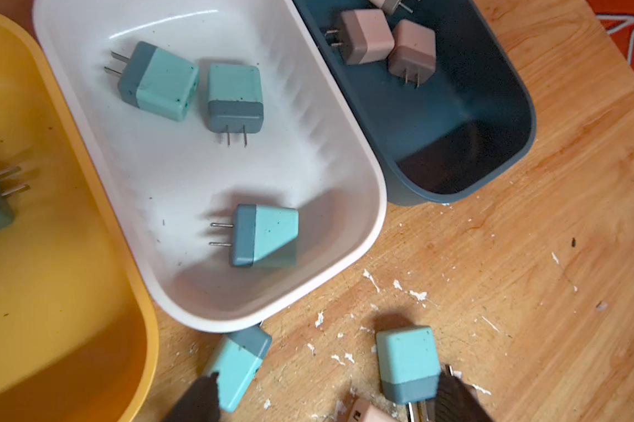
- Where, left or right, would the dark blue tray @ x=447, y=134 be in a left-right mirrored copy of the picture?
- left
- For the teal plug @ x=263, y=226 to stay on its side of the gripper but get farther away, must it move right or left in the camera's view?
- left
